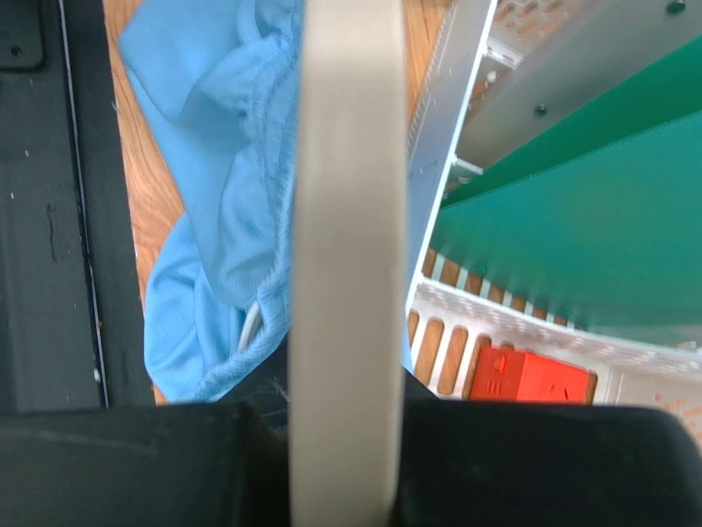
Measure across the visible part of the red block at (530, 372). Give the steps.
True size: about 8.8 cm
Opposite edges: (474, 371), (593, 375)
Apparent size = sqrt((593 - 474)^2 + (375 - 371)^2) = 119 px
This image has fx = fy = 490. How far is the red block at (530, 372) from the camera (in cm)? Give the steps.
Depth = focal length * true size / apparent size = 490 * 8.8 / 119 = 36.2 cm
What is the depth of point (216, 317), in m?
0.330
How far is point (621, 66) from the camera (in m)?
0.262
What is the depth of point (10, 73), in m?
0.316
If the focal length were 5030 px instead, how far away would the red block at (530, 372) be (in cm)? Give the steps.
Depth = focal length * true size / apparent size = 5030 * 8.8 / 119 = 372.0 cm
